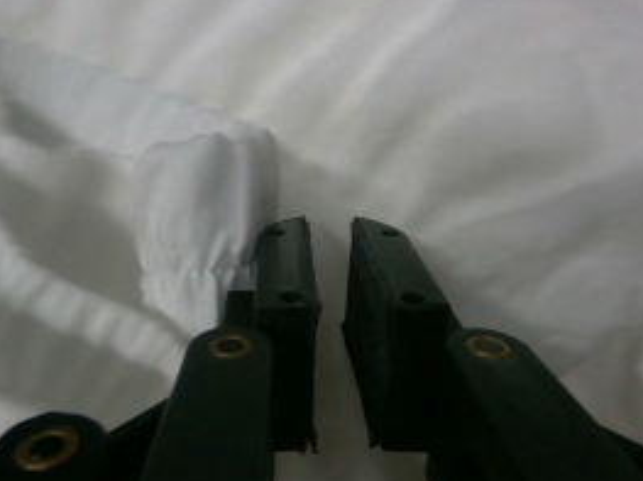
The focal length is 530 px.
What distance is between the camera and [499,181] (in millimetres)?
146

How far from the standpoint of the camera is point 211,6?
0.20 meters

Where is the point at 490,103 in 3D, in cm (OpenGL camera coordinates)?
(4.9, 4.0, -16.1)

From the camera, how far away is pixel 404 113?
0.17 m

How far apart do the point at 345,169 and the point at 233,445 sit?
0.396 feet

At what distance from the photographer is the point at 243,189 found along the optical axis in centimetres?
11.9

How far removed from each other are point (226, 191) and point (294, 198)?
0.05 m

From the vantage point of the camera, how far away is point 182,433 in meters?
0.06

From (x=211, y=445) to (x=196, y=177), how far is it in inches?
2.96

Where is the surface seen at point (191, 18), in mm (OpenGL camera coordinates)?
(-51, 88, -206)

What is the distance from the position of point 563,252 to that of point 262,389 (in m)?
0.09

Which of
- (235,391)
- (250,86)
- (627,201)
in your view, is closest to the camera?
(235,391)

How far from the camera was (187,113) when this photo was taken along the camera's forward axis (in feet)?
0.61

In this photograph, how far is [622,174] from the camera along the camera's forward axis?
132mm

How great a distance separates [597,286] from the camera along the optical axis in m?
0.12

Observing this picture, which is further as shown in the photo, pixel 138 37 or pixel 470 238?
pixel 138 37

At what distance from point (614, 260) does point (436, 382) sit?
0.218 feet

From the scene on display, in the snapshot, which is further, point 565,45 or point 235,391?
point 565,45

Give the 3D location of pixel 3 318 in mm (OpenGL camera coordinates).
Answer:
(-98, -24, -155)

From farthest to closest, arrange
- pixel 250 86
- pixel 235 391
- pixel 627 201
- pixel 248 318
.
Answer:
pixel 250 86
pixel 627 201
pixel 248 318
pixel 235 391

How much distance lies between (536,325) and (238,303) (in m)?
0.07

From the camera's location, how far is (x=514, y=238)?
13.4 cm

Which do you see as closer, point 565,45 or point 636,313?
point 636,313
